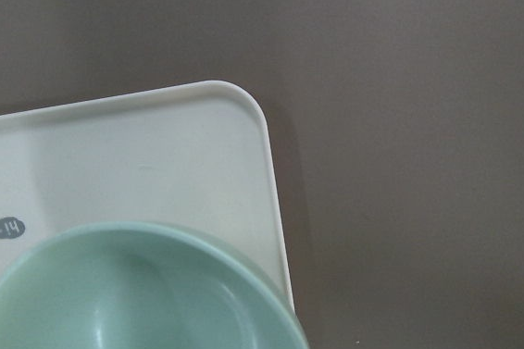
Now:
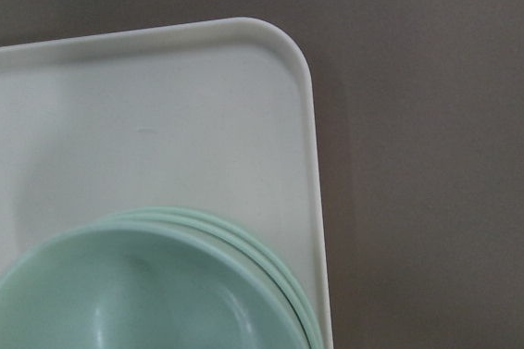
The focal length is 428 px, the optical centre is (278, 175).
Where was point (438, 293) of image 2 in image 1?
[377, 284]
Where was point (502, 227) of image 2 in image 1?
[422, 229]
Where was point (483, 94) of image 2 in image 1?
[399, 128]
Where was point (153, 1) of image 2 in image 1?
[144, 69]
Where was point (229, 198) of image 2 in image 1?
[210, 217]
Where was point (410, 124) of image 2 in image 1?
[346, 153]
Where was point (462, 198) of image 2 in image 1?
[390, 208]
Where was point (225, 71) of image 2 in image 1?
[202, 120]
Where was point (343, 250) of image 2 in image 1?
[301, 253]
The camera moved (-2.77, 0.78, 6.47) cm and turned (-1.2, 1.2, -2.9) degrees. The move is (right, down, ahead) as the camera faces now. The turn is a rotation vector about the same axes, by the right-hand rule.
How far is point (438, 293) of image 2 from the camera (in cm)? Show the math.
Match in image 1: (377, 284)
Lens distortion: small
Without the rotation = (377, 284) rotated by (1.2, -1.2, 2.9) degrees = (362, 279)
Parallax in x = 362 − 438 = -76 px
Pixels from centre = 362 − 278 = 84 px
Depth = (focal length × move right − pixels from centre × move ahead) / parallax = (428 × (-2.77) − 84 × 6.47) / (-76) = (-1185.56 − 543.48) / (-76) = -1729.04 / (-76) = 22.8 cm
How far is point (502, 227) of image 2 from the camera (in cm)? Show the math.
Match in image 1: (422, 229)
Lens distortion: small
Without the rotation = (422, 229) rotated by (1.2, -1.2, 2.9) degrees = (409, 227)
Parallax in x = 409 − 502 = -93 px
Pixels from centre = 409 − 278 = 131 px
Depth = (focal length × move right − pixels from centre × move ahead) / parallax = (428 × (-2.77) − 131 × 6.47) / (-93) = (-1185.56 − 847.57) / (-93) = -2033.13 / (-93) = 21.9 cm
